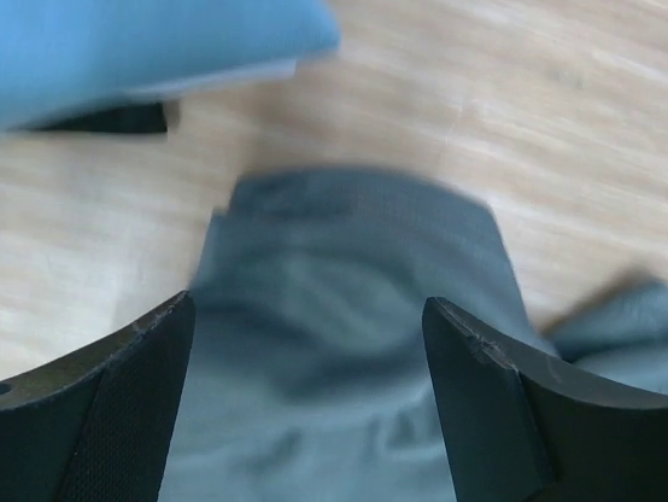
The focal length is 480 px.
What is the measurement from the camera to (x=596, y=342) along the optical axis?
202mm

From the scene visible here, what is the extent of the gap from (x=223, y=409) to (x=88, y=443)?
0.107m

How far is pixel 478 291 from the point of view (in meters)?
0.188

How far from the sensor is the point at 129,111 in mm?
151

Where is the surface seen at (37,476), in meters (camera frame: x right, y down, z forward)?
(-0.040, 0.030, 0.063)

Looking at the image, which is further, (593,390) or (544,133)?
(544,133)

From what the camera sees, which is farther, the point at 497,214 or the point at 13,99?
the point at 497,214

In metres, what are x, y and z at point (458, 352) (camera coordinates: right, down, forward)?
(0.030, 0.025, 0.116)

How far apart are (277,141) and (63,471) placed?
0.124 metres

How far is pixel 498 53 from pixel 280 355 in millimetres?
136

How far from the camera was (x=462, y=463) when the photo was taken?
114mm

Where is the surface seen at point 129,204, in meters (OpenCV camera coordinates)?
(-0.074, -0.017, 0.168)

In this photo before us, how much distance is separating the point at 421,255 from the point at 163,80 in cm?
11.7

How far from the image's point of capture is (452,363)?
0.120 metres

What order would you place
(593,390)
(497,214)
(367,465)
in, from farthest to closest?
1. (367,465)
2. (497,214)
3. (593,390)

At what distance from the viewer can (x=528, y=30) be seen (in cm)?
16.7

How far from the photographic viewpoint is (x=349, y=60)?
16.4 centimetres

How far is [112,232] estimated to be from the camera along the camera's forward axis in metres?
0.170

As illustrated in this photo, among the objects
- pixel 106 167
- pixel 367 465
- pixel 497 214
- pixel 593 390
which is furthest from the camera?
pixel 367 465

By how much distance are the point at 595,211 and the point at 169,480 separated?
0.682 ft

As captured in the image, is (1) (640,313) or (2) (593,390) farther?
(1) (640,313)

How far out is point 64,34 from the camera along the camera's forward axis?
0.087m
